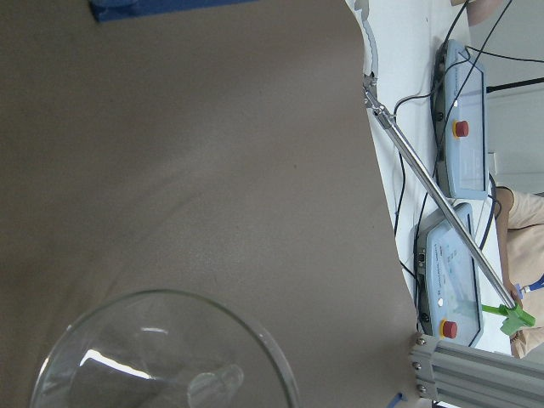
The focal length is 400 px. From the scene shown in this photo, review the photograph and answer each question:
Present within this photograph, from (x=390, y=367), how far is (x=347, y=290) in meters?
0.12

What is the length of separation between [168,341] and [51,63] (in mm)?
149

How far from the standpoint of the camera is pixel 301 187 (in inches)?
11.74

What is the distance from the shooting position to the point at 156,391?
20.9 centimetres

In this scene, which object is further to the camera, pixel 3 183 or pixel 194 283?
pixel 194 283

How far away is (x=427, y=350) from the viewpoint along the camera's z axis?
16.10 inches

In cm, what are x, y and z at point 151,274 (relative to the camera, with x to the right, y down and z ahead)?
(-6.4, 3.6, 21.0)

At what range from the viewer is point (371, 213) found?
14.57 inches

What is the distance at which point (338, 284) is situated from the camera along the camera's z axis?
333mm

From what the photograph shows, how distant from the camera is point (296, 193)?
29.4 centimetres

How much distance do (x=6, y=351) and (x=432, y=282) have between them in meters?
0.62

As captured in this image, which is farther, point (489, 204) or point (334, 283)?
point (489, 204)

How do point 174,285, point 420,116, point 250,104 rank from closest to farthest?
point 174,285 < point 250,104 < point 420,116

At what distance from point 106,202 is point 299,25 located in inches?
7.73

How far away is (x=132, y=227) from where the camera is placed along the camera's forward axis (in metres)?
0.20

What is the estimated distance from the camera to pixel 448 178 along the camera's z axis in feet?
2.34

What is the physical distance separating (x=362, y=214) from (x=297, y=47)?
15.5 centimetres

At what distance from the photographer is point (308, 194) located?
1.000 feet

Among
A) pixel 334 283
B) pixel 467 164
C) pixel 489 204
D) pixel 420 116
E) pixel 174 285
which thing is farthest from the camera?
pixel 489 204

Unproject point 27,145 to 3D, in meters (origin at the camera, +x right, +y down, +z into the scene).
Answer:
(-0.104, -0.026, 0.168)

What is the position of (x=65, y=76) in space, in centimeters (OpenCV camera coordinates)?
(-9.4, -5.9, 17.9)

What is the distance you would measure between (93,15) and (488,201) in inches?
38.28

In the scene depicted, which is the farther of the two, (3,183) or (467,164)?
(467,164)
